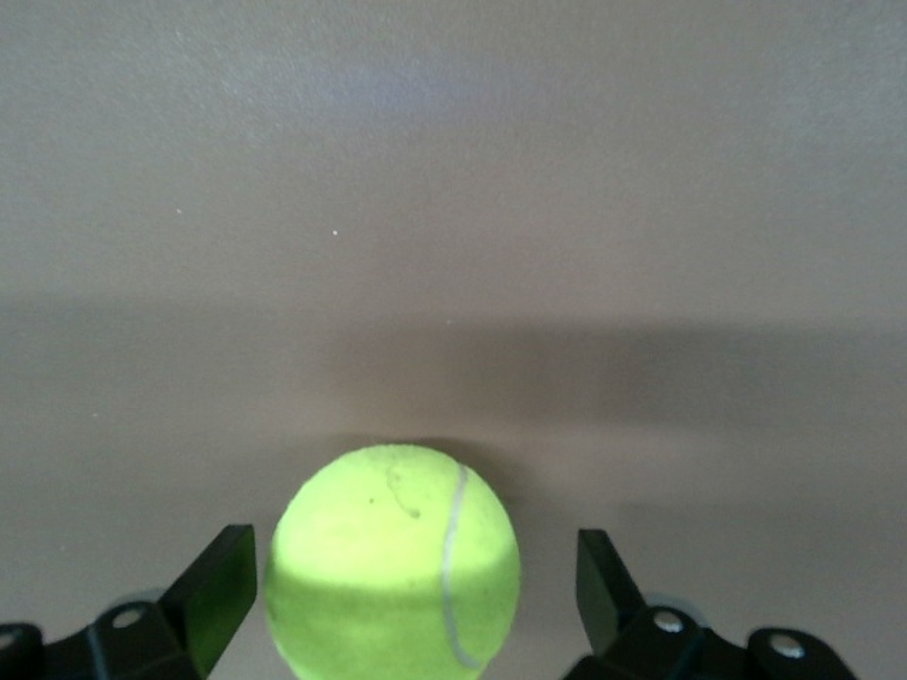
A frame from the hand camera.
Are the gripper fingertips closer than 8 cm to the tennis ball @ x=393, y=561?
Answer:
Yep
